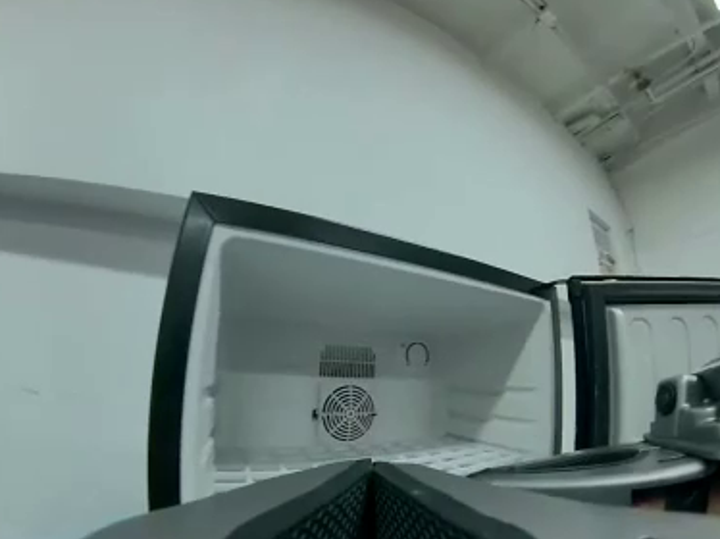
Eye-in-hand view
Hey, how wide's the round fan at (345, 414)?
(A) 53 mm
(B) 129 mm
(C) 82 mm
C
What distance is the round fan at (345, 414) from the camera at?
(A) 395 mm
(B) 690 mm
A
